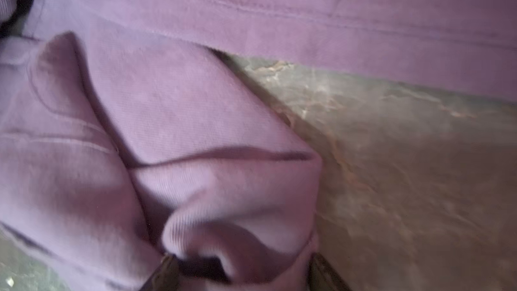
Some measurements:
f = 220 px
the 3d offset from hand to the cloth at (x=108, y=142) in hand frame 2.9 inches left, 1.5 inches up and 1.7 inches forward, relative to the hand.
